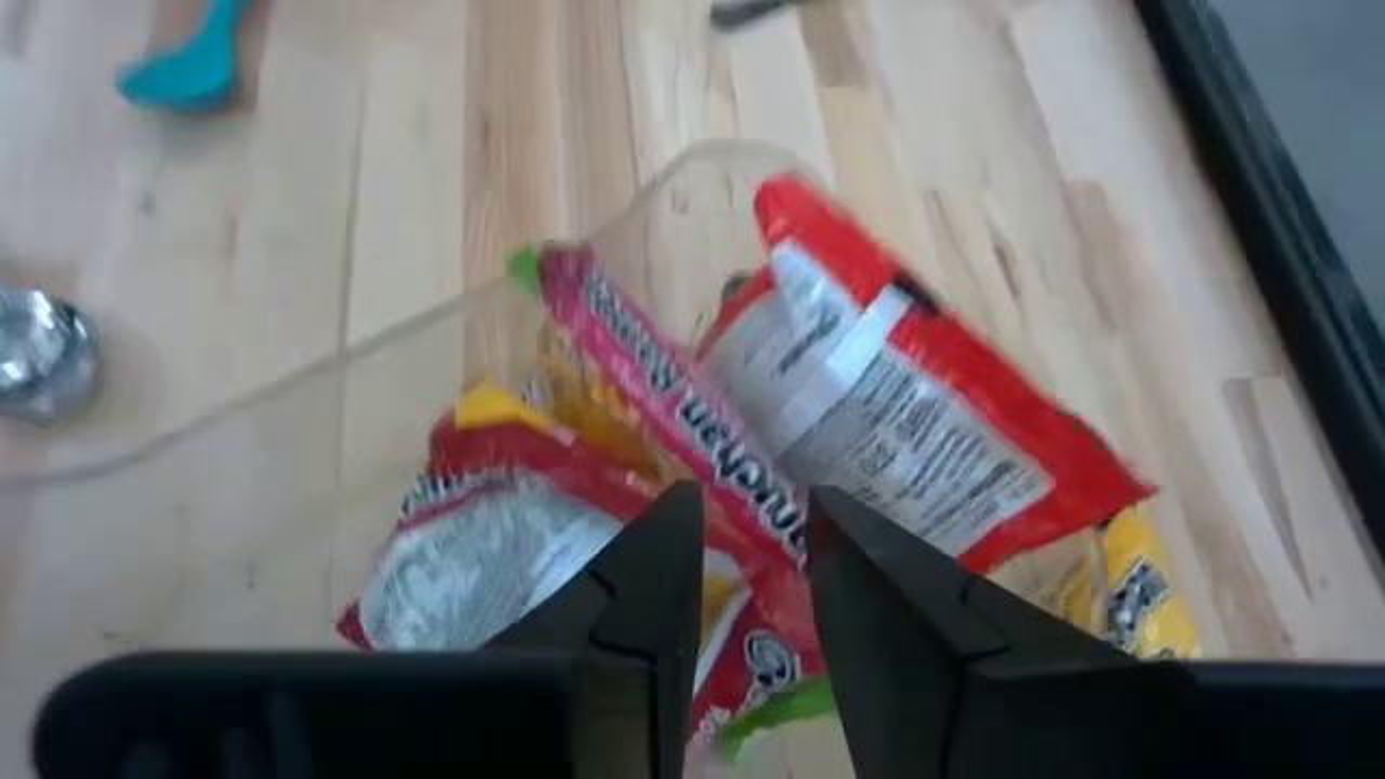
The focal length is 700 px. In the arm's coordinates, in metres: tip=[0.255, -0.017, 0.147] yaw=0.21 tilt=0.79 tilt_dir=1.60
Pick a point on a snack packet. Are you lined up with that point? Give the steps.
Snack packet: at (892, 412)
Going straight down, the gripper lands at: (642, 620)
Offset right in the picture ~ 0.046 m
Offset up in the picture ~ 0.038 m
Picture right, in the arm's axes = (cos(yaw), sin(yaw)) = (cos(0.21), sin(0.21)) = (0.978, 0.208)
Picture up, in the arm's axes = (-sin(yaw), cos(yaw)) = (-0.208, 0.978)
Move = offset right * picture right + offset up * picture up = 0.046 * (0.978, 0.208) + 0.038 * (-0.208, 0.978) = (0.037, 0.047) m
New position = tip + move = (0.255, -0.017) + (0.037, 0.047) = (0.292, 0.030) m
Distance to move = sqrt(0.037**2 + 0.047**2) = 0.060 m
Lined up (within 0.02 m)? 0.060 >= 0.02, so no
